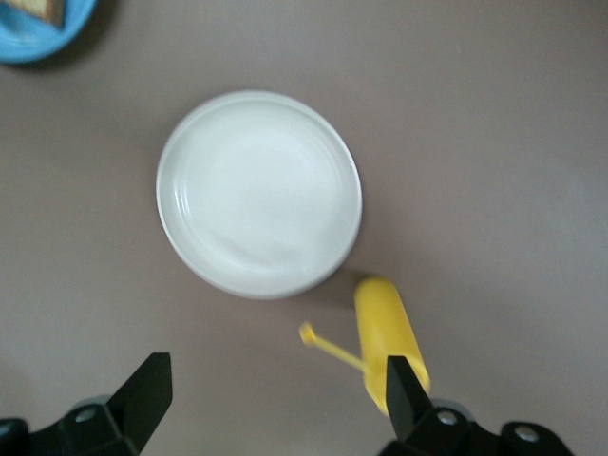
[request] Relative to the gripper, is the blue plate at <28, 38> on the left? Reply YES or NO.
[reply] YES
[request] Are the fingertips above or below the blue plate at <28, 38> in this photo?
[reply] The fingertips appear below the blue plate at <28, 38> in the photo.
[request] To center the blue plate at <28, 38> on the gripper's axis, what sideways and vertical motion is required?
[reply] Shift 24.1 cm to the left and 21.4 cm up.
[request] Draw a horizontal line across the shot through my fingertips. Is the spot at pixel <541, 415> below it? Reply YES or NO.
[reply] YES.
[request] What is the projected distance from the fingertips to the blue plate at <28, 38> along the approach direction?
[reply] About 19.8 cm, forward only.
